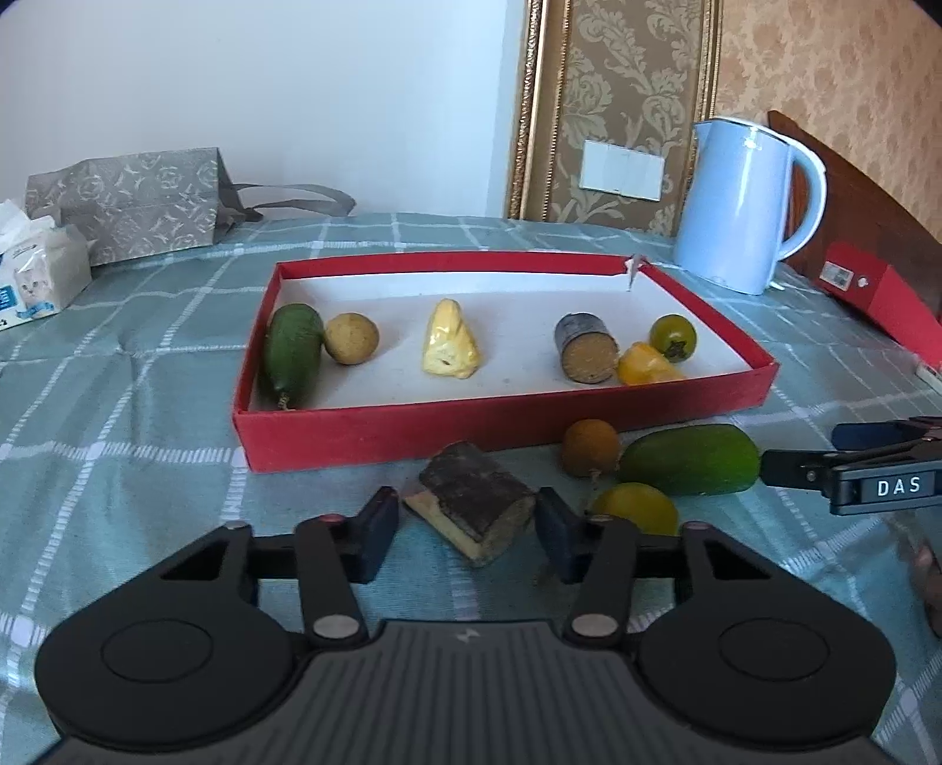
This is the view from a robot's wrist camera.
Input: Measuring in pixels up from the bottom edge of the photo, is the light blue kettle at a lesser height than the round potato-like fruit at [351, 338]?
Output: no
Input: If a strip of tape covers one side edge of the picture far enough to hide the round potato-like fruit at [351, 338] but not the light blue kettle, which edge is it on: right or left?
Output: left
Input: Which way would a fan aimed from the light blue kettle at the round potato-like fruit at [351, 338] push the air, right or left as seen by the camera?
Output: left
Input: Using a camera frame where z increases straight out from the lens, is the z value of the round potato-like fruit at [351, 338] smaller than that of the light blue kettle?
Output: yes
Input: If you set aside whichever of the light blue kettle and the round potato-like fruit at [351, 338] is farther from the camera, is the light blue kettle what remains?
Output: no
